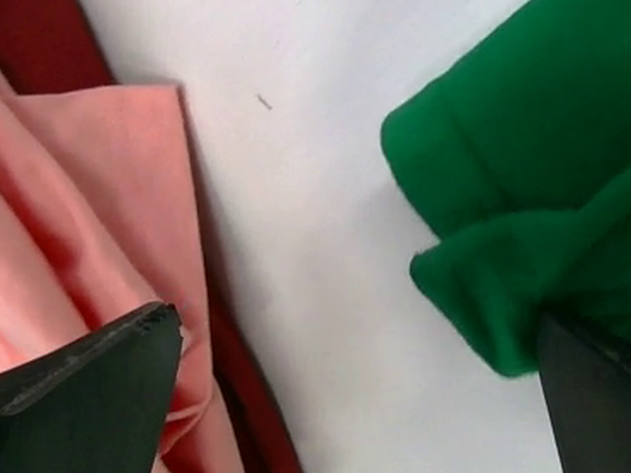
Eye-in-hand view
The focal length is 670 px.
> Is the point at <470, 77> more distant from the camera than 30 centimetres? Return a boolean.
false
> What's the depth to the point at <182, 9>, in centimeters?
The distance between the lens and the point at <182, 9> is 20.9 centimetres.
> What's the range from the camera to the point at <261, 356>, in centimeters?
The image puts the point at <261, 356> at a depth of 25.2 centimetres.
